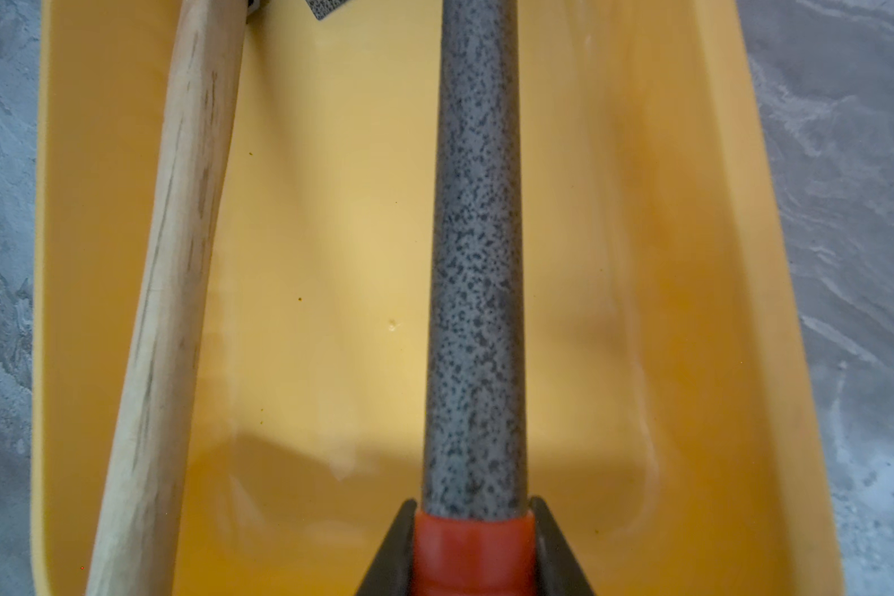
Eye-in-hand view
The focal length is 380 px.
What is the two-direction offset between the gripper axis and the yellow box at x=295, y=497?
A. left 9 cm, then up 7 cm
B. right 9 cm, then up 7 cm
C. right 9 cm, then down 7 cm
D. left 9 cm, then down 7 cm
D
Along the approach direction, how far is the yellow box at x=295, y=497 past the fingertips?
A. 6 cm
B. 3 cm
A
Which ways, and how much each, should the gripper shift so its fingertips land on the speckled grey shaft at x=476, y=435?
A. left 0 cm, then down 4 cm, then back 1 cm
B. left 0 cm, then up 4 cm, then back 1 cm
B
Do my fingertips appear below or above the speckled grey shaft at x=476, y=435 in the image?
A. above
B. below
B
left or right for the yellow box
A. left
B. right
A
